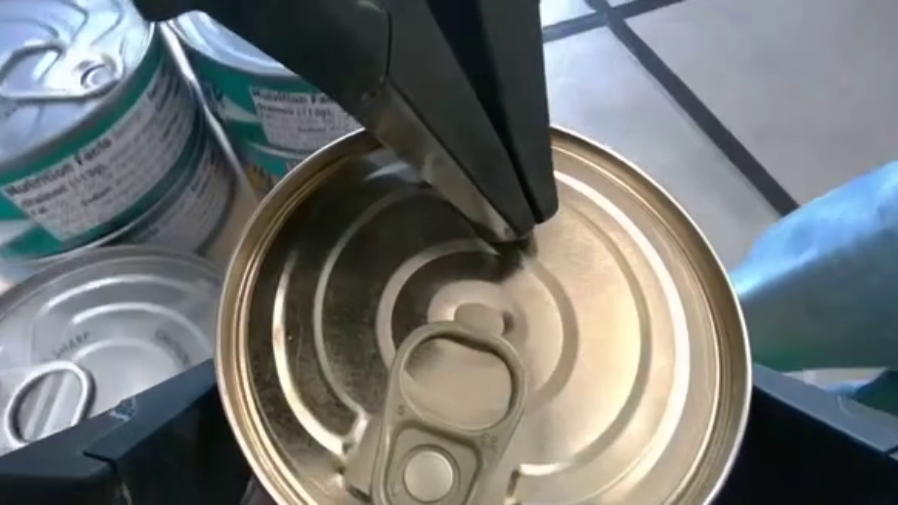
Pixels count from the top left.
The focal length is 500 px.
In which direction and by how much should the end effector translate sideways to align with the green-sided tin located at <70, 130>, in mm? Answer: left: 92 millimetres
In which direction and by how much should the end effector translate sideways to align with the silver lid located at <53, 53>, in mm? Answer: left: 104 millimetres
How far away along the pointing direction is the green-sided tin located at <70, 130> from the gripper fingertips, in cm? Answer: around 2.0 centimetres
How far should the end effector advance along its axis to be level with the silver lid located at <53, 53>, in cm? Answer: around 3.8 centimetres
